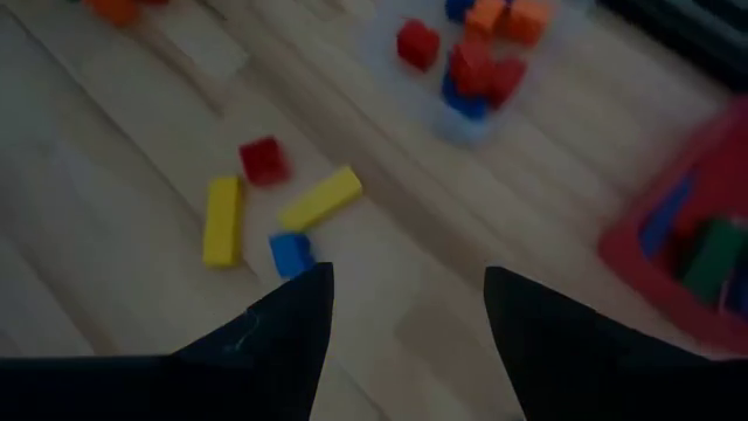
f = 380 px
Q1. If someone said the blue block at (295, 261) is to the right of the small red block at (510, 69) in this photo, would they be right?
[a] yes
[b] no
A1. [b]

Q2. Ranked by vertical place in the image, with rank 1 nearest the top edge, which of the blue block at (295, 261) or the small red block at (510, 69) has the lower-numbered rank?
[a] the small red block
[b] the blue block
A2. [a]

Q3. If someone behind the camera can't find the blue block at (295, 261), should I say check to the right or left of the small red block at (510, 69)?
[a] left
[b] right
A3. [a]

